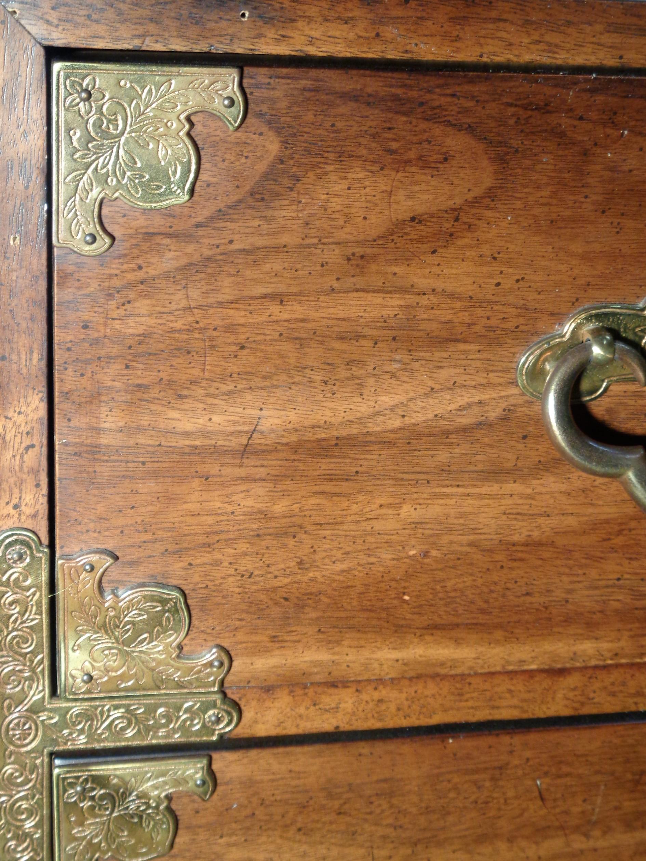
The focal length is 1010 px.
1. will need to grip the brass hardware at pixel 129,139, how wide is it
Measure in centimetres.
5.2 centimetres
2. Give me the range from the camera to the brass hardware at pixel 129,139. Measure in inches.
9.8 inches
